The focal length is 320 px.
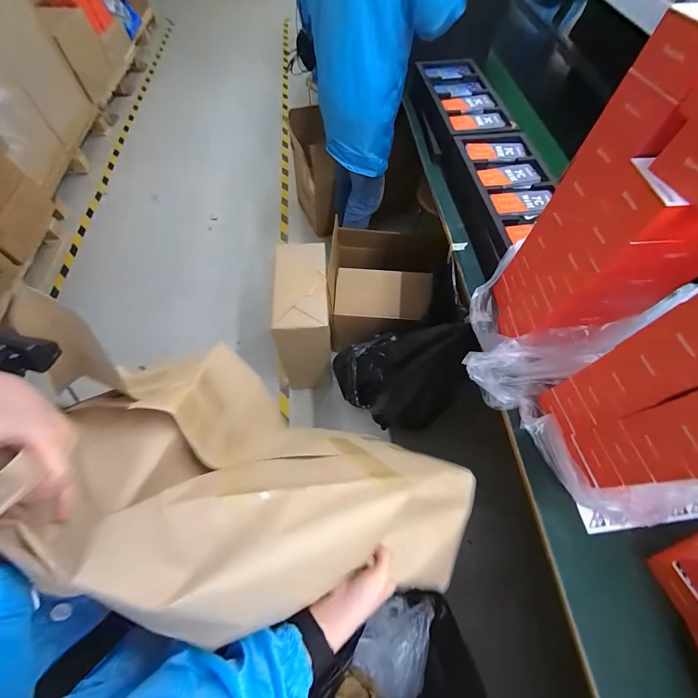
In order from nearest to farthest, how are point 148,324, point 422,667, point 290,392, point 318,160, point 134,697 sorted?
point 134,697 < point 422,667 < point 290,392 < point 318,160 < point 148,324

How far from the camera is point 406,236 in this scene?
53.45 inches

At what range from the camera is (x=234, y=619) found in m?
0.32

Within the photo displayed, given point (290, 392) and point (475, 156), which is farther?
point (290, 392)

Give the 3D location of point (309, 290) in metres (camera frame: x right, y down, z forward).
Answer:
(-0.132, -0.194, 1.068)

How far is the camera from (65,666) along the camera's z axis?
1.103 feet

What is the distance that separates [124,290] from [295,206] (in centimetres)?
118.7

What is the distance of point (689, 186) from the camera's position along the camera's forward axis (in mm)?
374

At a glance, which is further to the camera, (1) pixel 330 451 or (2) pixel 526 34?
(2) pixel 526 34

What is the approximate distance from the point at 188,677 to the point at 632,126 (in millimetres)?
830

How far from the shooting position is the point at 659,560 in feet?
1.73

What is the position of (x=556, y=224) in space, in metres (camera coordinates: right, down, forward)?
(0.368, -0.221, 0.567)

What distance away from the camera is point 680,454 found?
40.8 centimetres

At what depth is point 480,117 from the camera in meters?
1.03

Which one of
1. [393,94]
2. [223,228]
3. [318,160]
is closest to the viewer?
[393,94]

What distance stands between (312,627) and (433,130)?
4.257 feet

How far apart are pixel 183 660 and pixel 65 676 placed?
0.12 m

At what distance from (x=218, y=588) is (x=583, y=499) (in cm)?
54.9

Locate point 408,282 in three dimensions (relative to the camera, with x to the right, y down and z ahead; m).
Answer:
(0.231, -0.260, 1.242)

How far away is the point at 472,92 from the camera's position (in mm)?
1110

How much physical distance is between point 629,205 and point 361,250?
3.558 ft

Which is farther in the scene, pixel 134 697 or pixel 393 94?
pixel 393 94

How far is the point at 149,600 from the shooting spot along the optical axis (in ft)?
0.89
